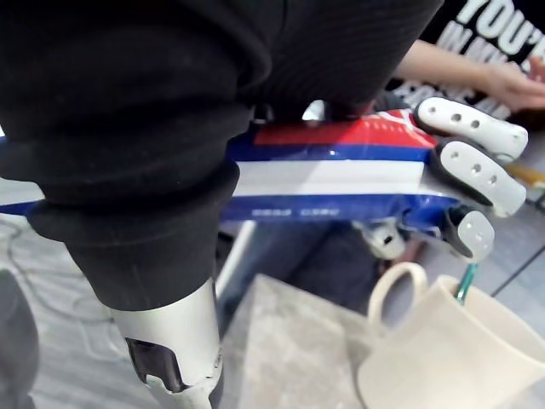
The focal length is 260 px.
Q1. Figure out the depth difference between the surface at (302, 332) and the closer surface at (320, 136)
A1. approximately 15.9 centimetres

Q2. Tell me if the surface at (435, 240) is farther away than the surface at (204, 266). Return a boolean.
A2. true

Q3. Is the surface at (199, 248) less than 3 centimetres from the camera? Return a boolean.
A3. false

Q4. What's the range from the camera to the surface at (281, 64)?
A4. approximately 6.9 centimetres

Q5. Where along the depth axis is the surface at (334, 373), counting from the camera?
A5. approximately 24.9 centimetres

